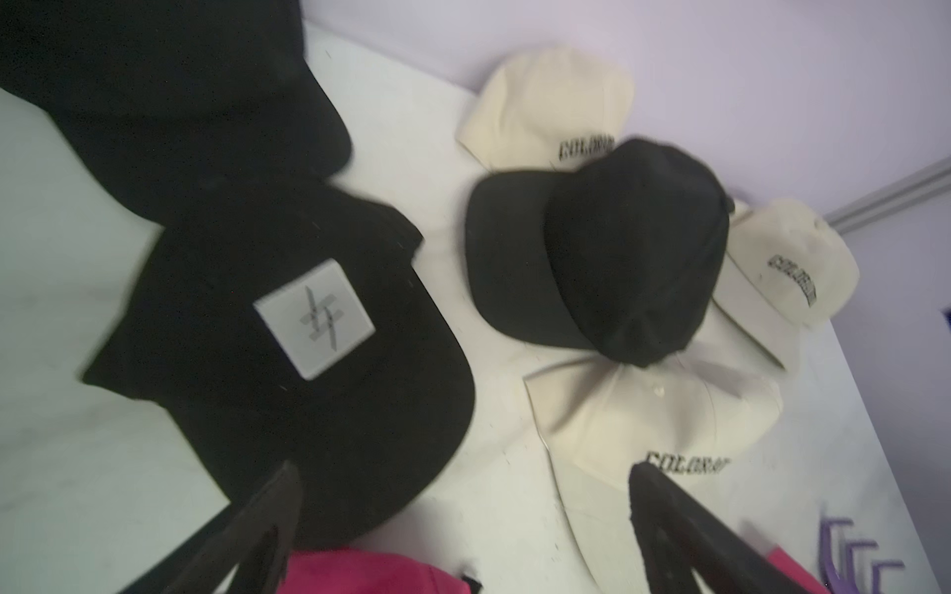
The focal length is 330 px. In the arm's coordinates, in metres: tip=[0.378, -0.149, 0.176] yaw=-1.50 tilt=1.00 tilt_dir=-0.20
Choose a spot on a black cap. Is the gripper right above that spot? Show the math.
Black cap: at (596, 248)
Going straight down, the gripper lands at: (385, 479)
Offset right in the image ~ 0.142 m
Offset up in the image ~ 0.156 m
Image right, in the arm's axes = (cos(yaw), sin(yaw)) = (cos(-1.50), sin(-1.50)) = (0.071, -0.997)
Image up, in the arm's axes = (-sin(yaw), cos(yaw)) = (0.997, 0.071)
Move = offset right * image right + offset up * image up = 0.142 * (0.071, -0.997) + 0.156 * (0.997, 0.071) = (0.166, -0.130) m
Goal = tip + move = (0.378, -0.149) + (0.166, -0.130) = (0.544, -0.279) m
Distance to move = sqrt(0.166**2 + (-0.130)**2) = 0.211 m
Lined up (within 0.02 m)? 0.211 >= 0.02, so no
